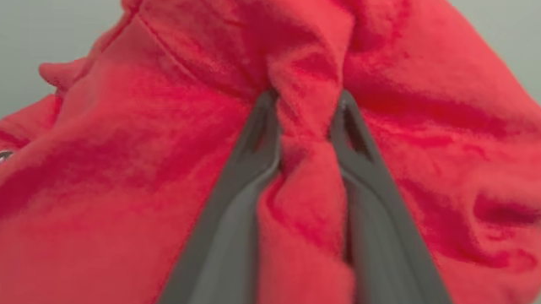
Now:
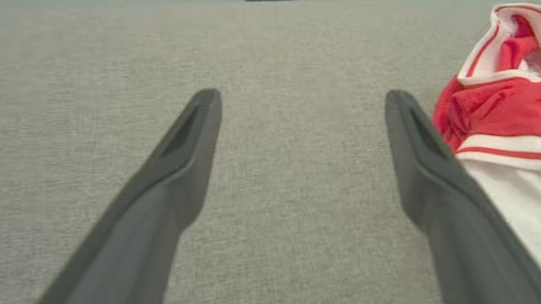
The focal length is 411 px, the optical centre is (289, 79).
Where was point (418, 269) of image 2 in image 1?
out of view
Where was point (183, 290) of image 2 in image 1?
out of view
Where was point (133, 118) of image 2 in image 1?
out of view
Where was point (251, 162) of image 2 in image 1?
out of view
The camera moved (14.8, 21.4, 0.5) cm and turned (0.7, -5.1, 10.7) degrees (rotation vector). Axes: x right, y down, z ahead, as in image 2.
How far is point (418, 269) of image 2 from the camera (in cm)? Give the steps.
Same point in image 1: out of view, so can't triangulate
Depth by eye ≈ 19.9 cm
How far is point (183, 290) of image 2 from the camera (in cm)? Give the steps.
Same point in image 1: out of view, so can't triangulate
Depth by eye ≈ 18.0 cm
